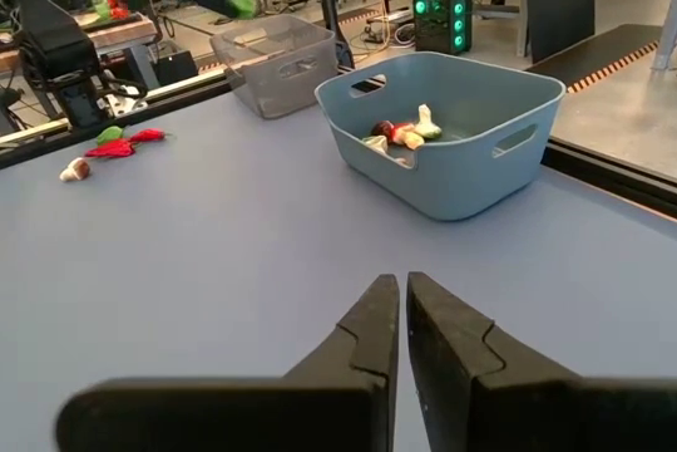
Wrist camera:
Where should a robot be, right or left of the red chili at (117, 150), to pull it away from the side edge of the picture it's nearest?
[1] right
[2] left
[1] right
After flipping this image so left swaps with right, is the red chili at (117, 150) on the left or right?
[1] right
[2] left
[1] right
